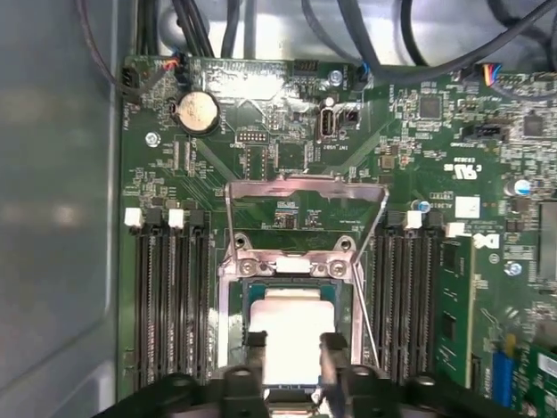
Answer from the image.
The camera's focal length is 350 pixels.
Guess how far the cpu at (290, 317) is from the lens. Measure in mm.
Its depth is about 182 millimeters.
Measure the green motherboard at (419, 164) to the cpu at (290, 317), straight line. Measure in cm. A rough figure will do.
11 centimeters
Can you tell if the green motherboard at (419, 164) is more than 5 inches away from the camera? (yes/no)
yes
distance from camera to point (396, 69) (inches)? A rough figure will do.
Roughly 7 inches.
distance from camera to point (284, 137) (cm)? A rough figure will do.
19 centimeters from the camera.
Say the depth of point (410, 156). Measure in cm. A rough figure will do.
That's 19 centimeters.
